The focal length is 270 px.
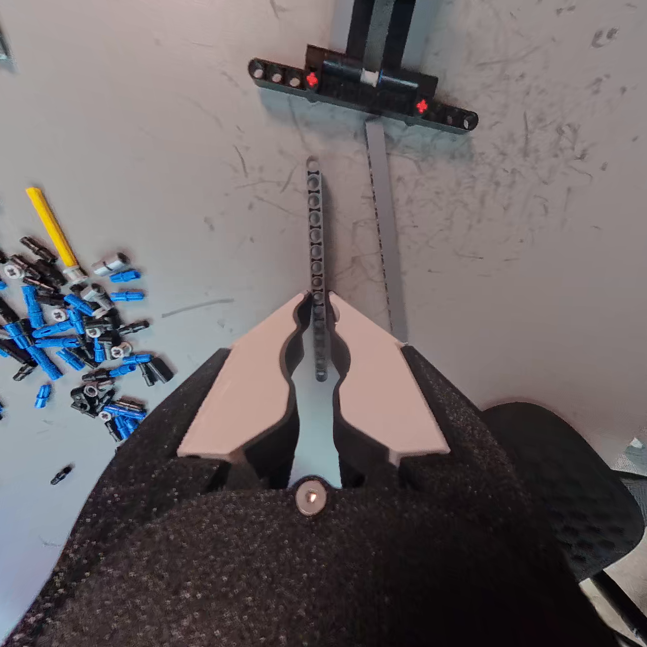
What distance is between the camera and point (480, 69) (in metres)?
0.13

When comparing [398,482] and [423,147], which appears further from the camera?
[423,147]

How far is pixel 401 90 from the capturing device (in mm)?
118

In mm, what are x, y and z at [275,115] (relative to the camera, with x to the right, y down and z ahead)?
(-23, -100, 131)

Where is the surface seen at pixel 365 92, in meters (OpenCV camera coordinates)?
(0.018, -0.101, 0.119)

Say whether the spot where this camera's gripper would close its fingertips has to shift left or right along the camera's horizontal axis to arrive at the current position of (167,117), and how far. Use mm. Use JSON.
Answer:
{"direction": "left", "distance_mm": 75}

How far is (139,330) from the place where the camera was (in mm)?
160

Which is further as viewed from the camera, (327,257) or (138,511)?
(327,257)

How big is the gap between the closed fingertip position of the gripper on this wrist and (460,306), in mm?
83

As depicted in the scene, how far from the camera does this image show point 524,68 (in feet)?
0.41

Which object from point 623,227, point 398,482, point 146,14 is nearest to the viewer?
point 398,482

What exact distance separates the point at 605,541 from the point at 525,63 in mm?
313

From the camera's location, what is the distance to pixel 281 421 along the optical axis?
0.07 meters

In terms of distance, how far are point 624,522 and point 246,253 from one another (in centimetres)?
32.1

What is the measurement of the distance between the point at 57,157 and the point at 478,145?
0.687 feet

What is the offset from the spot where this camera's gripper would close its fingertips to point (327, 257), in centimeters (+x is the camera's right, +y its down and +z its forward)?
(0.2, -2.3, 0.0)

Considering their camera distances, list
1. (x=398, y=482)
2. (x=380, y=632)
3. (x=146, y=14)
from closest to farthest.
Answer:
(x=380, y=632), (x=398, y=482), (x=146, y=14)

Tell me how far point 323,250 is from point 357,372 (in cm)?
8.7

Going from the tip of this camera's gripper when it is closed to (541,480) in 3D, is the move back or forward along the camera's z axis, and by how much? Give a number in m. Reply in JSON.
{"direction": "forward", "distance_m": 0.030}

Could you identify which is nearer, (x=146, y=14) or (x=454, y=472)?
(x=454, y=472)

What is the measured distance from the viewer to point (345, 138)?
0.441ft

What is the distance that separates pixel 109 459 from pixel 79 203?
17.0cm

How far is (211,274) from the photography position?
0.15 m

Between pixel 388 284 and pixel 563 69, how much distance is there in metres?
0.12

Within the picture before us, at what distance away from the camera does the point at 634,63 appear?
0.13 metres

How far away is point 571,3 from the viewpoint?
11.9 centimetres

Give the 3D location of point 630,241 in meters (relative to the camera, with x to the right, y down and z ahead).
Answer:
(0.172, -0.046, 0.152)
